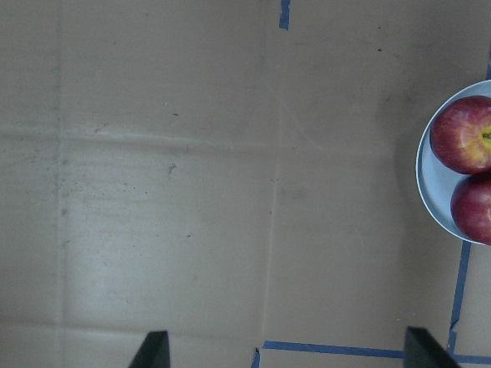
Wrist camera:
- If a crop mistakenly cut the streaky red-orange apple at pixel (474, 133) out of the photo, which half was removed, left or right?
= right
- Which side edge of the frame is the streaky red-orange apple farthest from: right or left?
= left
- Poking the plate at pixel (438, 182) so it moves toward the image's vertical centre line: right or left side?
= right
